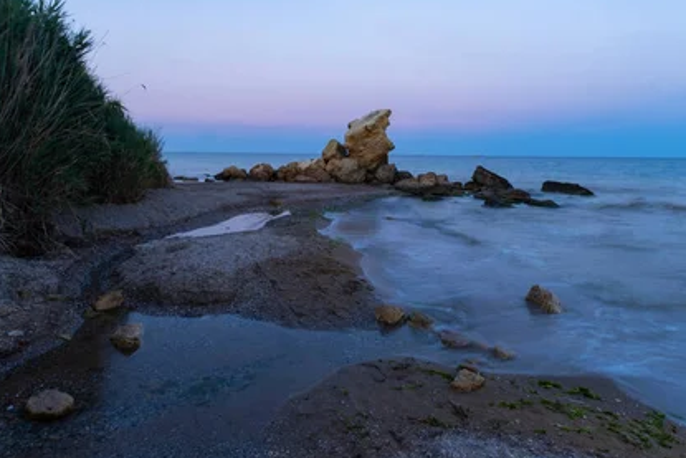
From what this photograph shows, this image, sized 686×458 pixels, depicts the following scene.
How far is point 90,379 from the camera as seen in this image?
3.94 meters

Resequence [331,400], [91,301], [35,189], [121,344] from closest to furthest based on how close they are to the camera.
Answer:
[331,400], [121,344], [91,301], [35,189]

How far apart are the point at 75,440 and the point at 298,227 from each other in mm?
8419

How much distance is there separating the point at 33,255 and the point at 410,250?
6.72 metres

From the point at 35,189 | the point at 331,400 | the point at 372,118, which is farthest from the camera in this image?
the point at 372,118

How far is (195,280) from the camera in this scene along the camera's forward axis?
6211 millimetres

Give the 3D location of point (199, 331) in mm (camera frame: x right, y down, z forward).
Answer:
(-1488, 1048, 5099)

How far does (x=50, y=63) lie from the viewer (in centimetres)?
682

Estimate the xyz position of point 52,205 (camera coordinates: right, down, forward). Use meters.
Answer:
(-4.48, -0.36, 7.40)

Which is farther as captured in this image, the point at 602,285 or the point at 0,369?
the point at 602,285

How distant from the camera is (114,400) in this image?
3.64 meters

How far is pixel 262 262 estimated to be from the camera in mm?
7171

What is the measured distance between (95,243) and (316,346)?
17.2 feet

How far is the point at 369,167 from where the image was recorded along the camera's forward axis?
95.4ft

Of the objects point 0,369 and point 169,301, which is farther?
point 169,301

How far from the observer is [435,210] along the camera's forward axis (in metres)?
18.4

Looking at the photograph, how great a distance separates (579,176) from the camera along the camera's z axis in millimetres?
53375

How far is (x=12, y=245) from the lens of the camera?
647cm

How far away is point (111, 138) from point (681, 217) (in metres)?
20.2

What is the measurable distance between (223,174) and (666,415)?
25.6 meters

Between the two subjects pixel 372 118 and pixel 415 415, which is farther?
pixel 372 118

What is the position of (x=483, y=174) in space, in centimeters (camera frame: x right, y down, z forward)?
(804, -317, 2827)

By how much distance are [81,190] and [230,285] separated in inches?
196
